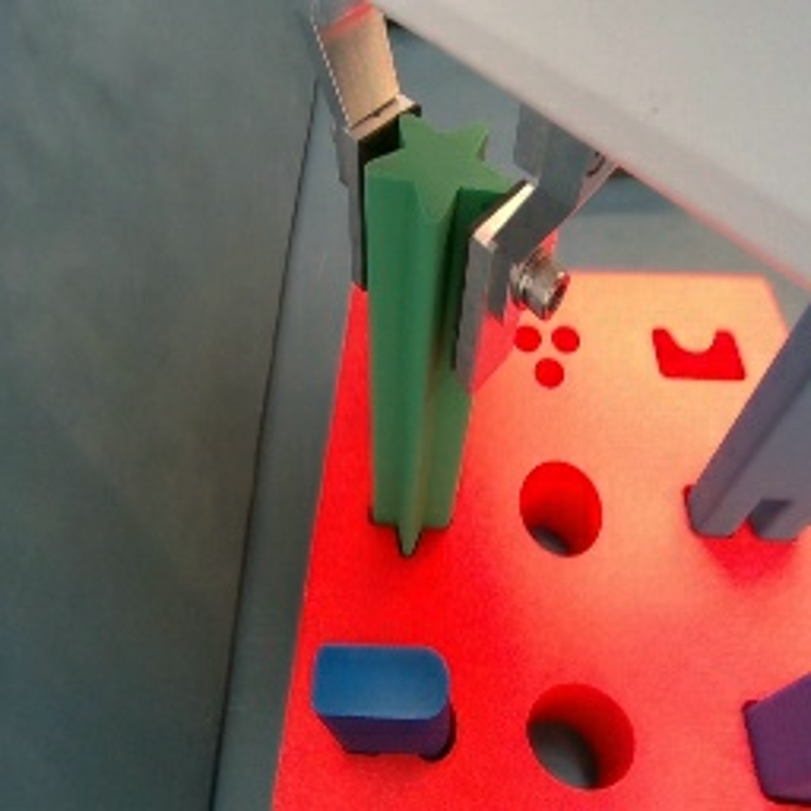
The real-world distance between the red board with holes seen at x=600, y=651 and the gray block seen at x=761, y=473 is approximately 7.6cm.
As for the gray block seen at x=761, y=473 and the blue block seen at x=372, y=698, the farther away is the gray block.
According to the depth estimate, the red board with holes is 19.0cm from the camera.
